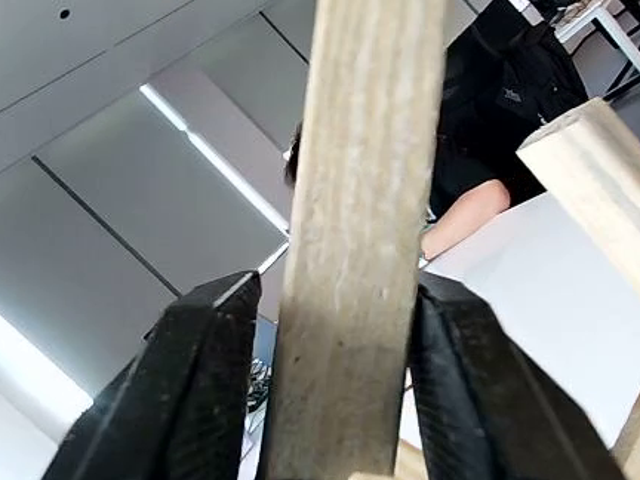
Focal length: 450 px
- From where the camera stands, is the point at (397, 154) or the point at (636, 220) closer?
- the point at (397, 154)
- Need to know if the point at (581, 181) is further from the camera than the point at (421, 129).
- yes
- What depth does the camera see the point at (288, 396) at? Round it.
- 3 in
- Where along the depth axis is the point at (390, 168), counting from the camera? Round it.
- 3 in
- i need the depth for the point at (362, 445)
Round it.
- 3 in
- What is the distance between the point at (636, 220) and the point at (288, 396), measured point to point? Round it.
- 7 in
